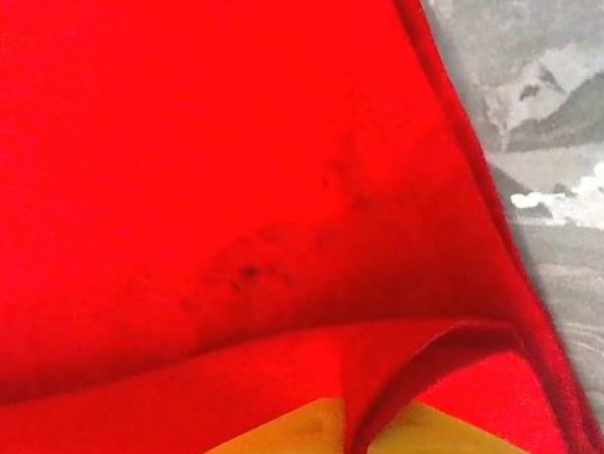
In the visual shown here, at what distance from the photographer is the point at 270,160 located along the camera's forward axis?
0.12m

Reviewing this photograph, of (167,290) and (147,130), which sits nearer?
(147,130)

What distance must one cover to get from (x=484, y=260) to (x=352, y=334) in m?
0.04

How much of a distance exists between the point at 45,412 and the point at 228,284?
0.11 meters

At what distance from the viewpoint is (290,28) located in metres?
0.10

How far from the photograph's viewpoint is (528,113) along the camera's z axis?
3.49 inches

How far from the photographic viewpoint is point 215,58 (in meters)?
0.11

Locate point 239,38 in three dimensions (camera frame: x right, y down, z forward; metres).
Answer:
(-0.011, -0.035, 0.102)

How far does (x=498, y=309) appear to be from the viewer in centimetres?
11.3

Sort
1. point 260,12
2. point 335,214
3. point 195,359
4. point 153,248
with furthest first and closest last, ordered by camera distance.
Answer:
point 195,359, point 153,248, point 335,214, point 260,12

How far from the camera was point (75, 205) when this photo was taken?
143 mm

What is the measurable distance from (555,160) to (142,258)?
0.337 ft

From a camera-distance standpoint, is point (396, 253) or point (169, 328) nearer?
point (396, 253)

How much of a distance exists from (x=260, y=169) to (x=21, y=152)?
0.205 feet

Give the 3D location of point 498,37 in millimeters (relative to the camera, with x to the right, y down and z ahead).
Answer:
(31, -30, 83)

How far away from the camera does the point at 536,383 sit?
4.74 inches

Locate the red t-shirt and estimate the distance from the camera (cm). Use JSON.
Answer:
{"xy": [150, 130], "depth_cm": 12.2}

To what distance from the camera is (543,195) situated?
0.316 feet
